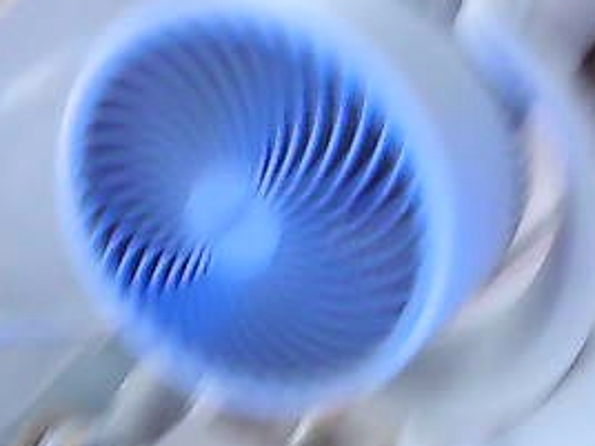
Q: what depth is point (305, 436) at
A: It's 687 mm away.
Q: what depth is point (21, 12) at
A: It's 891 mm away.
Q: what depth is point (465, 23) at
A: It's 466 mm away.
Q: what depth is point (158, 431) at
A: It's 717 mm away.
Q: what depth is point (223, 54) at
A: It's 426 mm away.
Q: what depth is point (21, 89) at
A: It's 902 mm away.
